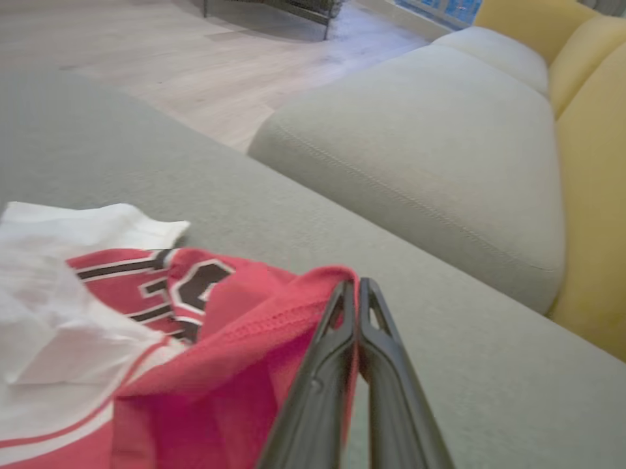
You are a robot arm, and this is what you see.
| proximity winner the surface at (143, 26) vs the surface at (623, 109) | The surface at (623, 109). |
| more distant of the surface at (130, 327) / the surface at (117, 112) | The surface at (117, 112). |
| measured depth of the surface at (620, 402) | 237 mm. |
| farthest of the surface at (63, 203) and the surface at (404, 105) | The surface at (404, 105). |
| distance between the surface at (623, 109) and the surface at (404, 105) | 538 mm. |
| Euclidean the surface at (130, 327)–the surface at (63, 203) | 142 mm. |
